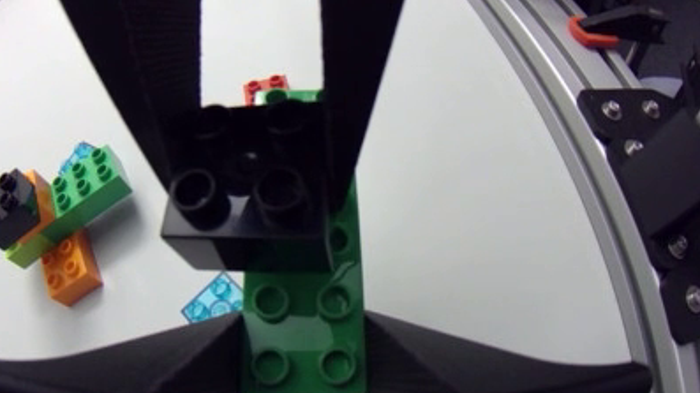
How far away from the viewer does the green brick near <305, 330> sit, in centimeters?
From the viewpoint of this photo, the green brick near <305, 330> is 9.8 centimeters away.
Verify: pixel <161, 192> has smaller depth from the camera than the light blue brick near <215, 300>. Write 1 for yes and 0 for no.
0
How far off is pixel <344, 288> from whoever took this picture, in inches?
Relative to the camera, pixel <344, 288> sits at a depth of 3.9 inches.
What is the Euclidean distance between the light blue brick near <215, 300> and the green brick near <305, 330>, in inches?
Straight-line distance, the light blue brick near <215, 300> to the green brick near <305, 330>: 4.0 inches.
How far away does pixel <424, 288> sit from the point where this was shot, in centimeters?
Measured from the camera, pixel <424, 288> is 20.2 centimeters away.
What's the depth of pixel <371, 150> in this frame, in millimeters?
The distance from the camera to pixel <371, 150> is 248 millimeters.
